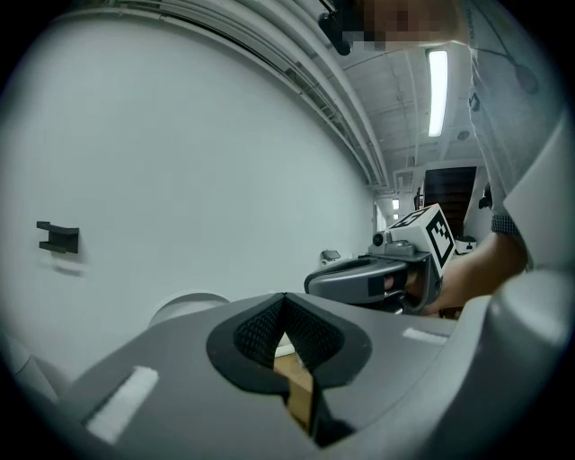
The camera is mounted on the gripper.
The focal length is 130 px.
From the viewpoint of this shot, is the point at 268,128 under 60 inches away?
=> yep
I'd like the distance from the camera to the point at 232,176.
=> 64.9 centimetres
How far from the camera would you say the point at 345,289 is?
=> 12.2 centimetres
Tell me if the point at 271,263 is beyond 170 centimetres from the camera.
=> nope
